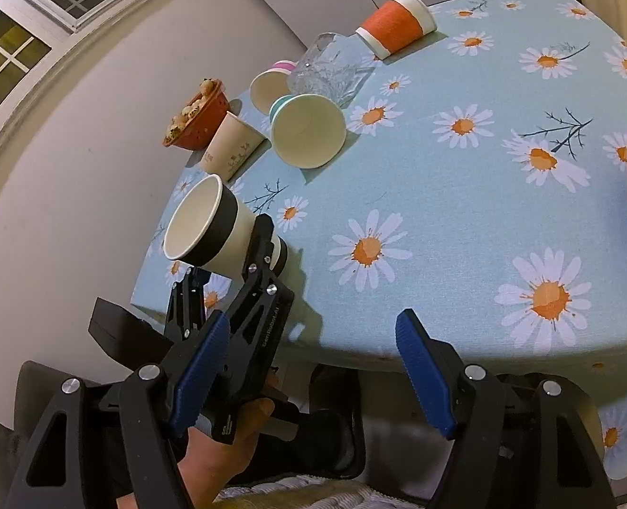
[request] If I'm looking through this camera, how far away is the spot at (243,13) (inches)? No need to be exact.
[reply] Depth: 42 inches.
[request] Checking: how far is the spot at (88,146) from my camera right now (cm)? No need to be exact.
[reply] Maybe 60 centimeters.
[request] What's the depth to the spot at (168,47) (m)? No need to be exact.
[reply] Close to 0.78 meters.
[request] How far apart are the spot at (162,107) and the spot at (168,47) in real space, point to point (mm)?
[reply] About 278 millimeters apart.
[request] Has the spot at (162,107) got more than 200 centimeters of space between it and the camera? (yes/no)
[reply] No.
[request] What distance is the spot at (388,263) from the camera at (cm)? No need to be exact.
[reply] 20 centimeters from the camera.
